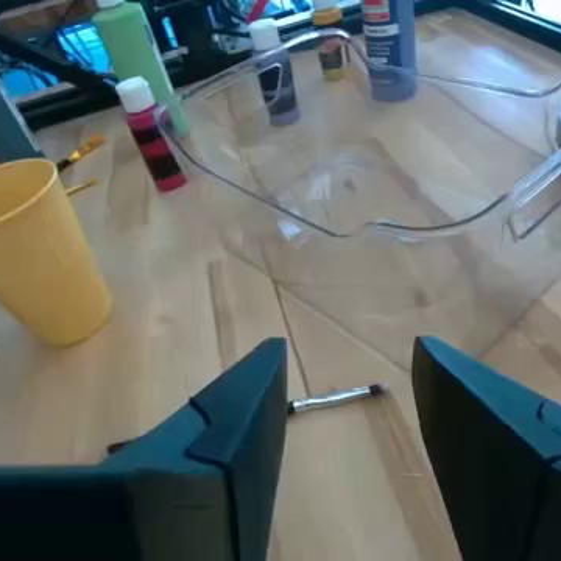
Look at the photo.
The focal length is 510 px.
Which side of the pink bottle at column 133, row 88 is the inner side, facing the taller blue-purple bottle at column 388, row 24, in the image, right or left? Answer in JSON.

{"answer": "right"}

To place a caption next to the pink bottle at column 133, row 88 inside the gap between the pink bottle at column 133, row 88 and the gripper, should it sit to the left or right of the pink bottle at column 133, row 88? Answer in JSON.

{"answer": "right"}

